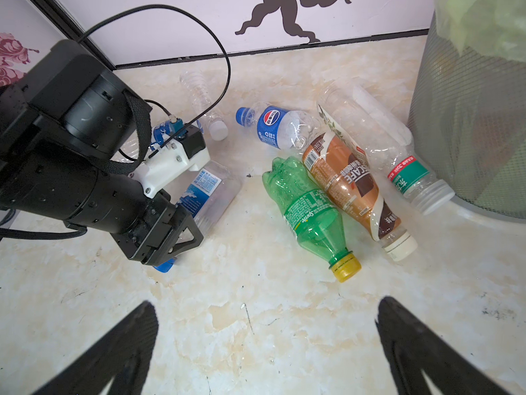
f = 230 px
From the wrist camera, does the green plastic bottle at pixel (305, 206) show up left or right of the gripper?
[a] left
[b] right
b
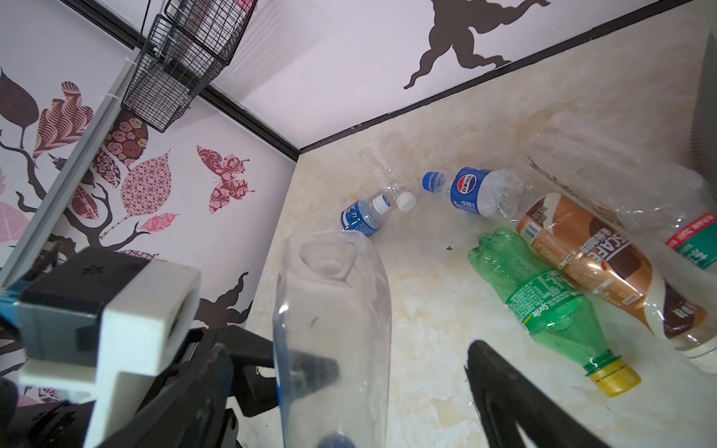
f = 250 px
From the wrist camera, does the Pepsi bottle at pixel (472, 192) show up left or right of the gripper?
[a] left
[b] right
b
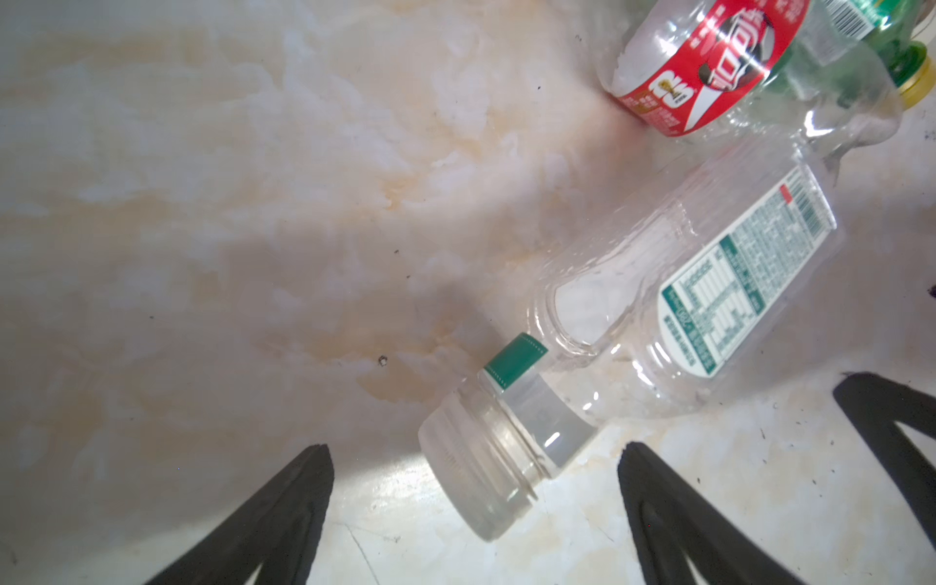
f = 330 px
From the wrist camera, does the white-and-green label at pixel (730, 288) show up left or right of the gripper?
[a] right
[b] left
a
